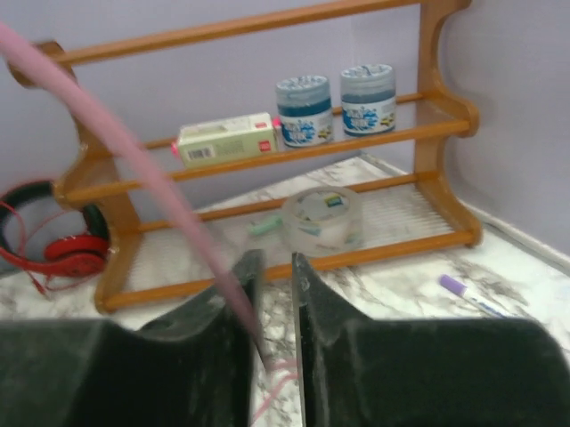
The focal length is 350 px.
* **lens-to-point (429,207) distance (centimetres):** 53.9
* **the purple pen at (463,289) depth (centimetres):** 38.7
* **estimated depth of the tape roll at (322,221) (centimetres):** 44.8
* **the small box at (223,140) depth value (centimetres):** 39.8
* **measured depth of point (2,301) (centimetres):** 51.1
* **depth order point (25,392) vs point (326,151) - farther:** point (326,151)
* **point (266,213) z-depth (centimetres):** 57.5
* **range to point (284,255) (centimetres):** 49.4
